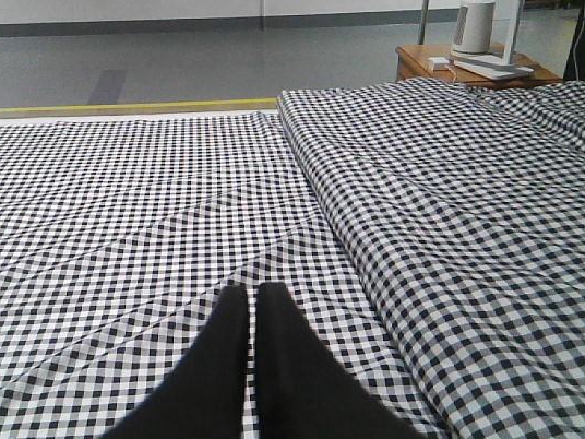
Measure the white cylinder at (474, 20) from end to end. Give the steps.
Actual size ≈ 17.9 cm
Endpoints: (470, 53), (477, 0)
Apparent size = √((477 - 470)² + (53 - 0)²) = 53 px
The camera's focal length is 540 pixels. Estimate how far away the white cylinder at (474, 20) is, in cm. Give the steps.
Depth = focal length · actual size / apparent size = 540 · 17.9 / 53 = 182.4 cm
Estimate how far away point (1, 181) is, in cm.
116.6
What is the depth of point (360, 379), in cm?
65.8
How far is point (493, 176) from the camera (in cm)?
94.8
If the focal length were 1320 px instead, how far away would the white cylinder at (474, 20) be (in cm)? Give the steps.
Depth = focal length · actual size / apparent size = 1320 · 17.9 / 53 = 445.8 cm
